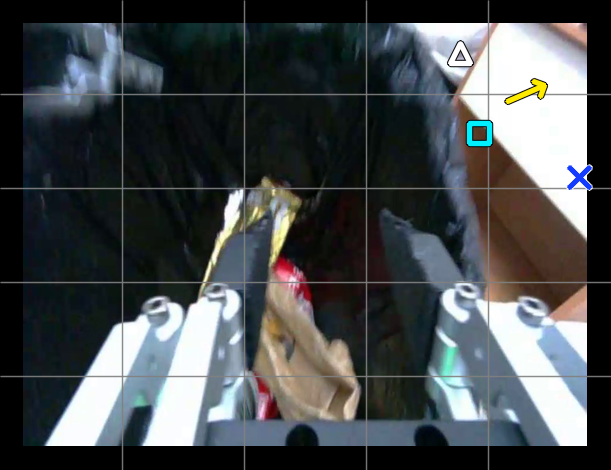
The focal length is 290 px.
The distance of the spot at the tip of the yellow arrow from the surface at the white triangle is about 8.7 inches.
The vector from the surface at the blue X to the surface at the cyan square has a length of 11.3 inches.
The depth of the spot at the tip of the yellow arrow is 19.0 inches.
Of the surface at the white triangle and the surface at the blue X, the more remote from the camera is the surface at the white triangle.
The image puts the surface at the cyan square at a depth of 27.5 inches.
